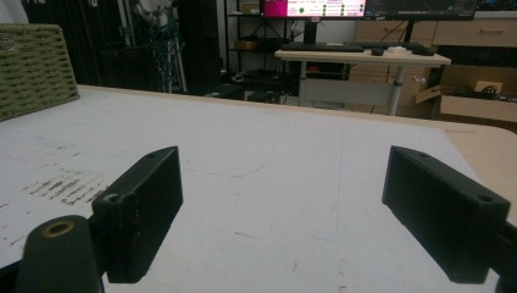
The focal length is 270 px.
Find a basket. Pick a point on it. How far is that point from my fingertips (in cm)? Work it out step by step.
Where the fingertips would meet: at (279, 161), depth ≈ 11.2 cm
Basket: at (33, 67), depth ≈ 39.6 cm
Forward = object depth − fingertip depth = 39.6 − 11.2 = 28.4 cm
Right of the fingertips ≈ -34.7 cm
Down from the fingertips ≈ -12.4 cm
Total distance = √(forward² + right² + down²) = √(28.4² + (-34.7)² + (-12.4)²) = 46.5 cm
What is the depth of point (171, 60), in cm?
229.4
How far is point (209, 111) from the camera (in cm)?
41.0
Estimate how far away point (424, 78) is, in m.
1.998
